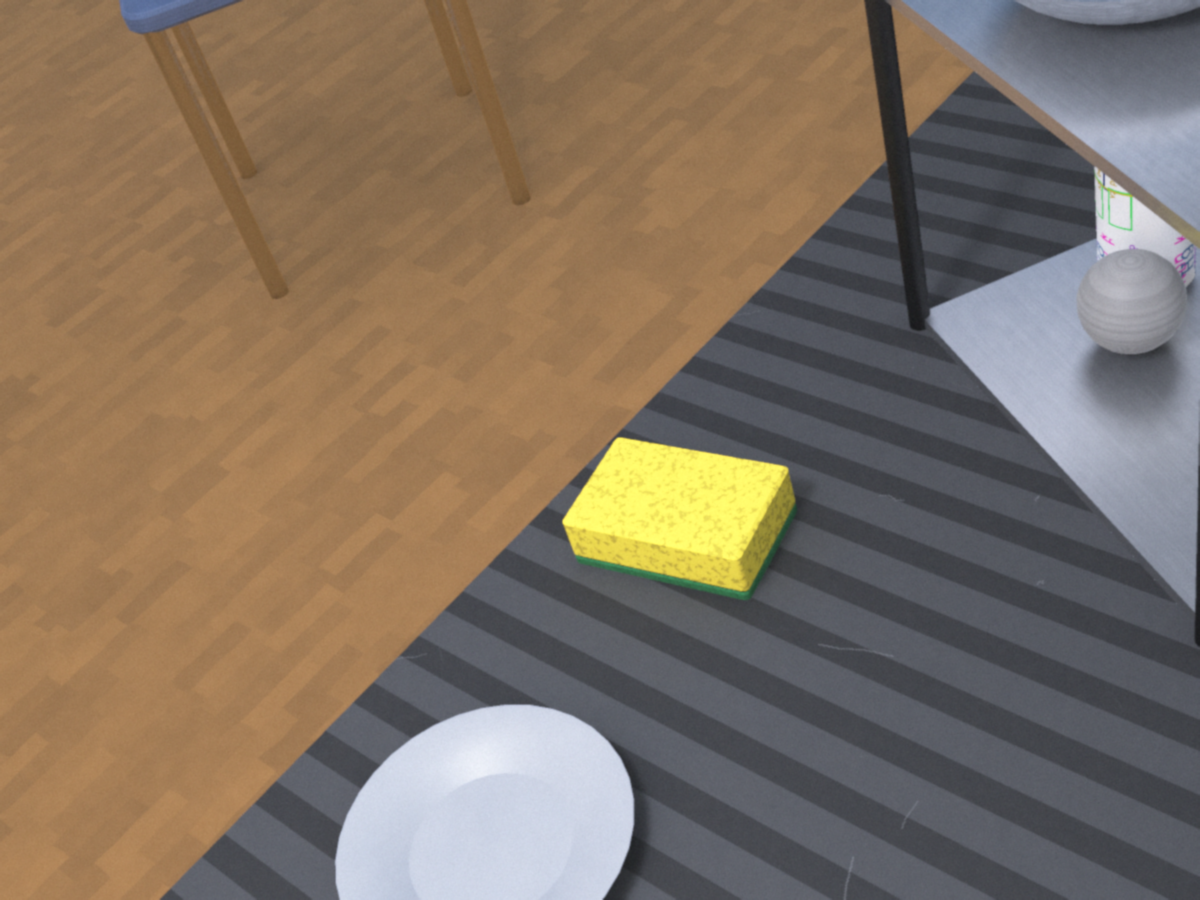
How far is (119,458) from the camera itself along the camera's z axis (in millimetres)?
2044

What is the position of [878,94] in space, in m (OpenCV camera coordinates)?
(0.147, -0.188, 0.811)

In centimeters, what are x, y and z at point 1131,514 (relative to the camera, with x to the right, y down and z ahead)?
(26.4, 3.2, 76.2)

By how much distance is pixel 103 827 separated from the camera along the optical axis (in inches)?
62.41

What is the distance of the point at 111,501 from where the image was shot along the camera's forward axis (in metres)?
1.980

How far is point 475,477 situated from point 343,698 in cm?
33.4

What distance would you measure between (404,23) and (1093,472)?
88.44 inches

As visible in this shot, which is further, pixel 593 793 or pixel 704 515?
pixel 704 515

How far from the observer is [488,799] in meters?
0.736

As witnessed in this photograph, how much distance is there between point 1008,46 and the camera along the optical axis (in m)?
0.695

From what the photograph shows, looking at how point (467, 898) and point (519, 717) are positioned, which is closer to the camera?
point (467, 898)

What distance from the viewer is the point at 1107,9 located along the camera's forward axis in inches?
25.53

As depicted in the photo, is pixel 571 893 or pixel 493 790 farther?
pixel 493 790

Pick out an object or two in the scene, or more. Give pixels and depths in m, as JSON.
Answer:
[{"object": "sponge", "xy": [682, 517], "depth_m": 0.800}]

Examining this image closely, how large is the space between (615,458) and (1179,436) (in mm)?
295

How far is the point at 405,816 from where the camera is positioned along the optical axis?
2.414 feet

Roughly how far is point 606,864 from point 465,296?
1.506 meters

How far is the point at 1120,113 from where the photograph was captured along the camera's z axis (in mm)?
637
